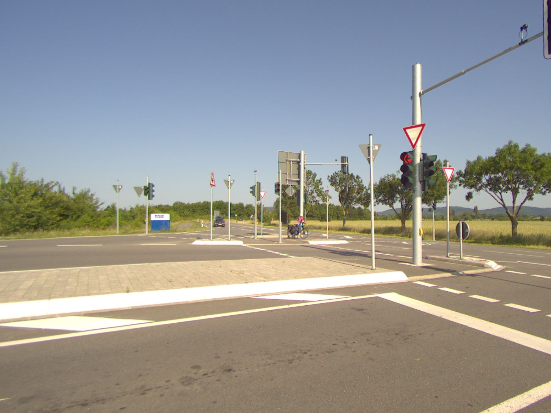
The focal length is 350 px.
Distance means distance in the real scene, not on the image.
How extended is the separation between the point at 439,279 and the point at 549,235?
30974 mm

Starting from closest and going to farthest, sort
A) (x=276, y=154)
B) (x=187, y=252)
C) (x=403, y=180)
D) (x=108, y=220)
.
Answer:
(x=403, y=180) → (x=187, y=252) → (x=276, y=154) → (x=108, y=220)

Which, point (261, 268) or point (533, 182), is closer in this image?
point (261, 268)

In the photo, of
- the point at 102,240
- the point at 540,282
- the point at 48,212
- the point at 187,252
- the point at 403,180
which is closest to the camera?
the point at 540,282

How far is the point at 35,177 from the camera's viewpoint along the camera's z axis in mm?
33704

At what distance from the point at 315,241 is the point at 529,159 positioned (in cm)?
2508

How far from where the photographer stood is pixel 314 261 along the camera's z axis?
947cm

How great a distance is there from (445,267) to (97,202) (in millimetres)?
37485

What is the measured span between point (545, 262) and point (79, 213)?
38.3 metres

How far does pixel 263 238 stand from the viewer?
20.6 meters

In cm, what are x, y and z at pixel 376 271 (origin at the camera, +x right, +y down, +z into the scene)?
(235, 145, 789)

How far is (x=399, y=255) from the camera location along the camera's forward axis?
12.2 metres

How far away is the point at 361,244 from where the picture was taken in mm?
17537

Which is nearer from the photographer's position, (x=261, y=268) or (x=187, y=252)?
(x=261, y=268)

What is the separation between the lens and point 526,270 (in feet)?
30.1

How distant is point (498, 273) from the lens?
343 inches

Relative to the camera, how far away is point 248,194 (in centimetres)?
2477

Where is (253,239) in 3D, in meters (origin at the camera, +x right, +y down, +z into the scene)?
(-1.17, 1.74, 19.05)

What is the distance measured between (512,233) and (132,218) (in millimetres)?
41788

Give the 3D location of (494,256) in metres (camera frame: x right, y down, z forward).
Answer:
(8.25, 1.83, 12.59)

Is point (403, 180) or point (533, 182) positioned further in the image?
point (533, 182)

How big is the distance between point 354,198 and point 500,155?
25.3 meters

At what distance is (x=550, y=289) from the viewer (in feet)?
22.4
